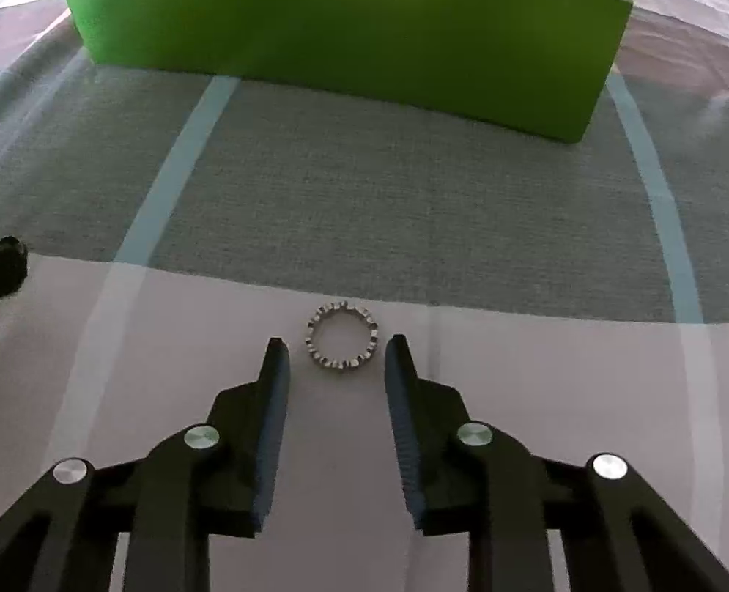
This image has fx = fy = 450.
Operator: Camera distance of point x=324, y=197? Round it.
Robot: Depth: 16 centimetres.
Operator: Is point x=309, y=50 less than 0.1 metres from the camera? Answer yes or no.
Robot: No
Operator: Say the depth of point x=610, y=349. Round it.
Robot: Somewhere near 14 centimetres.
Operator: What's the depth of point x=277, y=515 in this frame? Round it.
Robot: Point x=277, y=515 sits about 11 centimetres away.
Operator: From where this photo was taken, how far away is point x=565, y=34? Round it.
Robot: Roughly 13 centimetres from the viewpoint.
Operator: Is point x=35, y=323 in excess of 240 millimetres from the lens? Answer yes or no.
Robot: No
